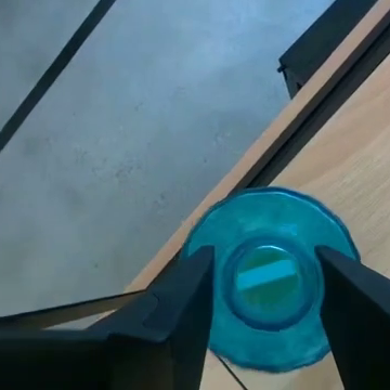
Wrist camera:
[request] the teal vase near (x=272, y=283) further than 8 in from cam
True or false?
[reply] false
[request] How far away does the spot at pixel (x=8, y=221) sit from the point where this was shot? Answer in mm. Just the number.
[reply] 1457
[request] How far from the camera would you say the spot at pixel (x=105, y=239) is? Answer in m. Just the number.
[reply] 1.265
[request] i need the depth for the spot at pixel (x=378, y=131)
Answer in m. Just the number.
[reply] 0.190
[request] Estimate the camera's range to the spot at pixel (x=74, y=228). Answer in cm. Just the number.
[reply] 132.5
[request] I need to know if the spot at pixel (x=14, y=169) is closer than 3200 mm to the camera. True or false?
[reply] true
